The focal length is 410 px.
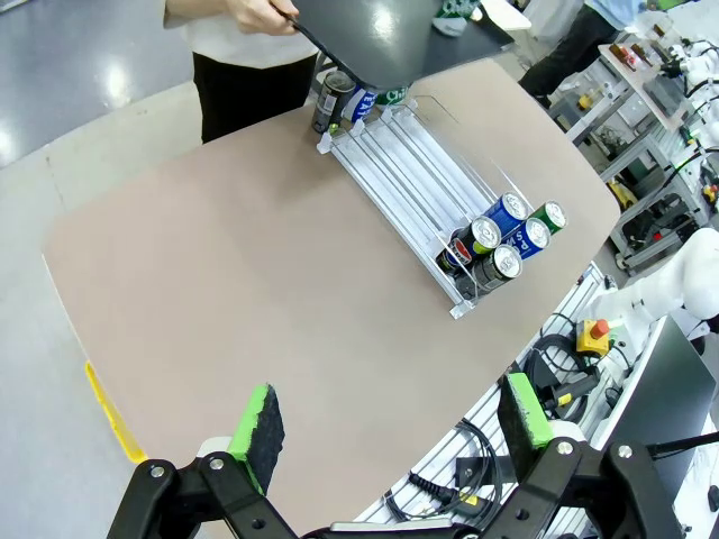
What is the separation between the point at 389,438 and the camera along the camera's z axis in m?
0.541

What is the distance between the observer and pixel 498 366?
64.1cm

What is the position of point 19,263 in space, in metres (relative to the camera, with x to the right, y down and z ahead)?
(-1.302, -0.045, 1.176)

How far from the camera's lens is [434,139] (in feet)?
2.570

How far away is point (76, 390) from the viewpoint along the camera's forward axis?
3.649 feet

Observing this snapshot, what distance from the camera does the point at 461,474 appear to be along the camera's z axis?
690mm

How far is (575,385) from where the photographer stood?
2.633 ft

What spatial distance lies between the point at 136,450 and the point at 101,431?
0.178 m

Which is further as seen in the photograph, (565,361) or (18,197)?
(18,197)

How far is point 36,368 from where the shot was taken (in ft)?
3.537

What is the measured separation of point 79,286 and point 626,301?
1122 millimetres

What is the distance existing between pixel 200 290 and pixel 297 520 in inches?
13.27

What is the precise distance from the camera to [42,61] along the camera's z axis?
151.0 cm

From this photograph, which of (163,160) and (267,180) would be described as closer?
(267,180)

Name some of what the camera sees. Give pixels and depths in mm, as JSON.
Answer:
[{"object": "tan matte table", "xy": [225, 292], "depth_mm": 546}]

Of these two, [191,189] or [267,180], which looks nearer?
[191,189]

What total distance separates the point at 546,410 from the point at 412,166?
0.573m

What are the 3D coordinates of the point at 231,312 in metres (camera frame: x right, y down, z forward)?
(-0.174, 0.052, 0.539)
